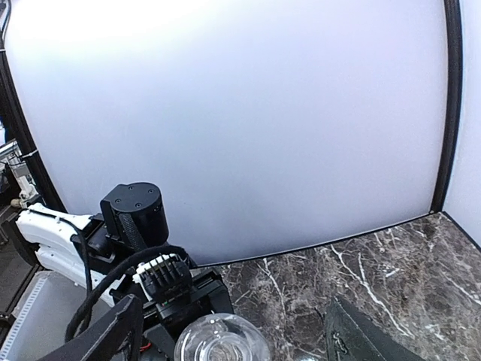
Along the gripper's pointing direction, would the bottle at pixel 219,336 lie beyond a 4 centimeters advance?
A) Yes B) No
B) No

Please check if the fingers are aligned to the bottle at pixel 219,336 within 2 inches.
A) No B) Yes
A) No

